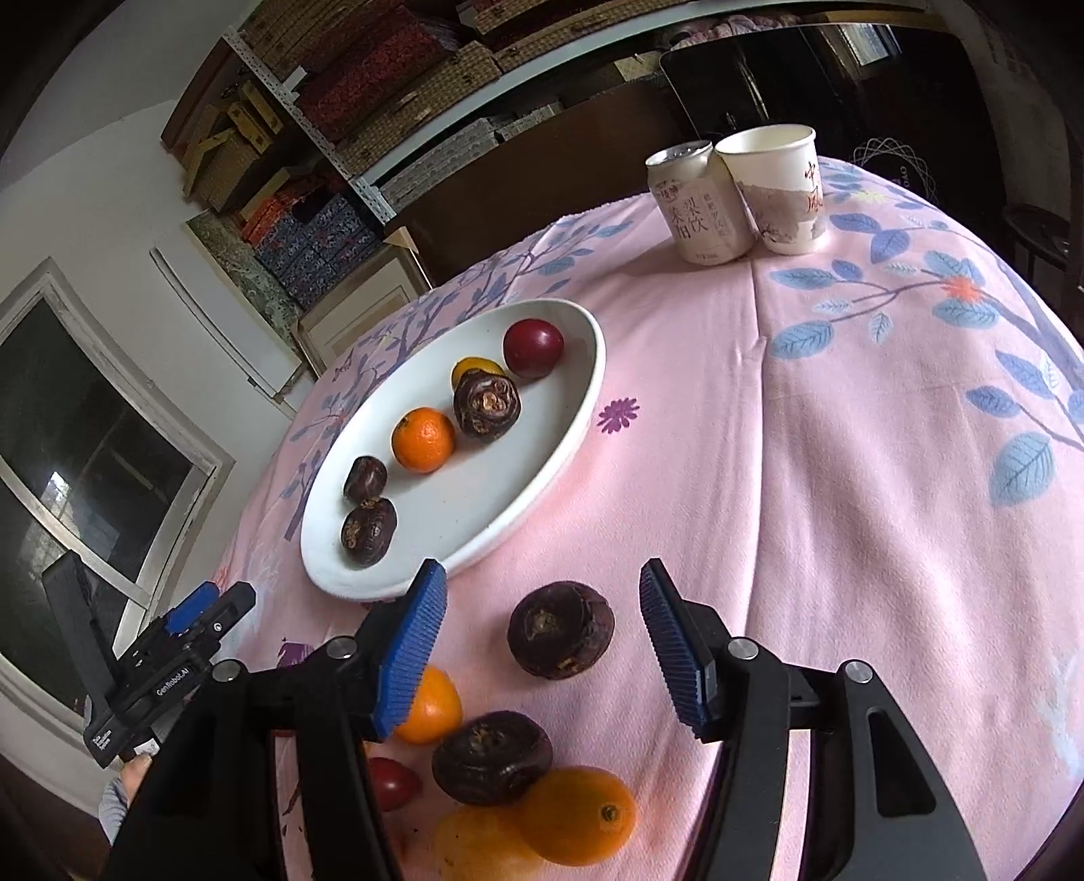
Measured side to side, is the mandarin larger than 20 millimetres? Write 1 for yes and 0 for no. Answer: 1
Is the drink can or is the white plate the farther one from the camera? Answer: The drink can.
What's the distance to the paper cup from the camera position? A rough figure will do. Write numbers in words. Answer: One hundred ninety millimetres.
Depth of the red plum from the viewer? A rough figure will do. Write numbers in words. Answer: Two hundred sixty-one millimetres.
